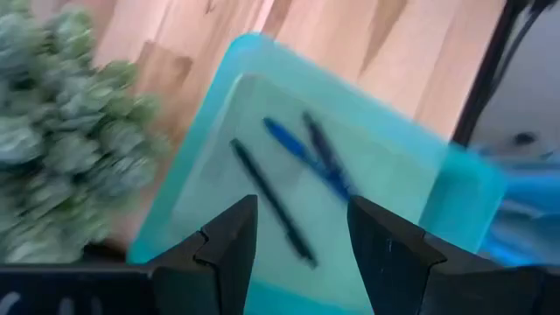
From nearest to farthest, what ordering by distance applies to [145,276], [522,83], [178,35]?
[145,276] < [178,35] < [522,83]

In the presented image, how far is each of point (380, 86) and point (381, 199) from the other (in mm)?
118

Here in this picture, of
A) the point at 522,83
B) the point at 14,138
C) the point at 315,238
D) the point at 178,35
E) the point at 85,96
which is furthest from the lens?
the point at 522,83

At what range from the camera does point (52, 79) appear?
0.135m

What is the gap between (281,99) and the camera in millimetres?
271

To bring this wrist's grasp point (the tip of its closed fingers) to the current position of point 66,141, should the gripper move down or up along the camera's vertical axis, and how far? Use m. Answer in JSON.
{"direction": "up", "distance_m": 0.028}

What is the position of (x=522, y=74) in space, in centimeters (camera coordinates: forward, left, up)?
(31.7, -27.2, 9.6)

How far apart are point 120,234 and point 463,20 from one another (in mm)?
406

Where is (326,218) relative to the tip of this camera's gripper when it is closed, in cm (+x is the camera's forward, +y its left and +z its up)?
(17.8, -3.5, -4.0)

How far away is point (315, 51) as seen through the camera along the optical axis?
0.275 m

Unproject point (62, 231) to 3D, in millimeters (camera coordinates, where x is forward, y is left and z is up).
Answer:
(142, 111, -36)

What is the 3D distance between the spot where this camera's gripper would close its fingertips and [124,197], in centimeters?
11.6

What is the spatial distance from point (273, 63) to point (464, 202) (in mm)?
227

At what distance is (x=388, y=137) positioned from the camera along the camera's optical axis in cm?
29.5

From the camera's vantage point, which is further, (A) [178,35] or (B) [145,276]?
(A) [178,35]

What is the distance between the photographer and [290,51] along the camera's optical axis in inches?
10.64

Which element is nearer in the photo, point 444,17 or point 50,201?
point 50,201

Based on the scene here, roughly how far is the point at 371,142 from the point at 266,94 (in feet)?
0.385

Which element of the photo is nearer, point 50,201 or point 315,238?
point 50,201

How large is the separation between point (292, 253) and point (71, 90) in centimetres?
22.5

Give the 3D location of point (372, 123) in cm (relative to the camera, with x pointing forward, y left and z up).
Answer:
(29.0, -9.2, 3.7)

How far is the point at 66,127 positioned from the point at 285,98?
0.586 ft

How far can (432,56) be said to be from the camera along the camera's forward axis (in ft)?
0.976

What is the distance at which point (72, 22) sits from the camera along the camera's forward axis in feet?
0.505

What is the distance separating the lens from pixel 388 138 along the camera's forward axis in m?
0.295

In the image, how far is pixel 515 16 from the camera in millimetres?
309

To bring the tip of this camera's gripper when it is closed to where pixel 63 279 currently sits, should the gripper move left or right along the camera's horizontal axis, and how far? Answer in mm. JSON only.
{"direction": "left", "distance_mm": 37}
